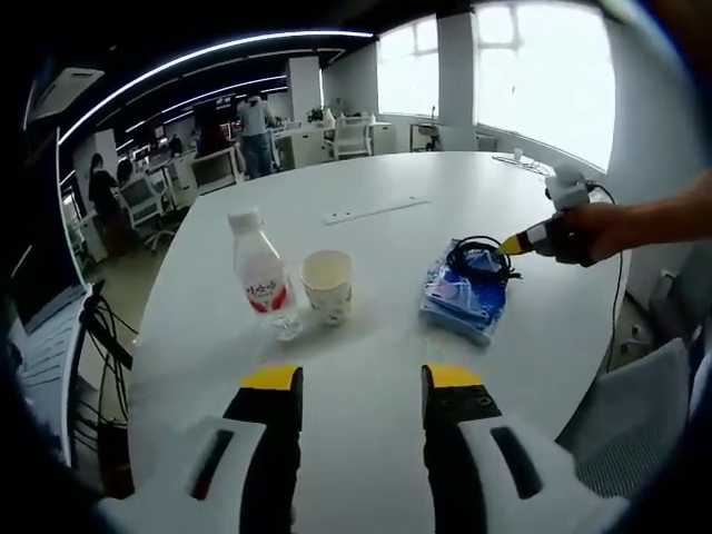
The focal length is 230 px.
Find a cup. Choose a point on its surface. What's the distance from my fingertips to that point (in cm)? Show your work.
Where the fingertips would meet: pixel (358, 355), depth ≈ 12.4 cm
Cup: pixel (325, 275), depth ≈ 30.4 cm
Ahead = object depth − fingertip depth = 30.4 − 12.4 = 18.0 cm
Right of the fingertips ≈ -4.7 cm
Down from the fingertips ≈ -3.7 cm
Straight-line distance = √(ahead² + right² + down²) = √(18.0² + (-4.7)² + (-3.7)²) = 19.0 cm
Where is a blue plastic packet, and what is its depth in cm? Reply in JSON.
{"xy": [468, 308], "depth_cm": 27.3}
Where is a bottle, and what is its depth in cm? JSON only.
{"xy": [260, 272], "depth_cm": 21.3}
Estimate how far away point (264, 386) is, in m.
0.084
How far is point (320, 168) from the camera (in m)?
0.949
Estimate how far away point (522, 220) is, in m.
0.530
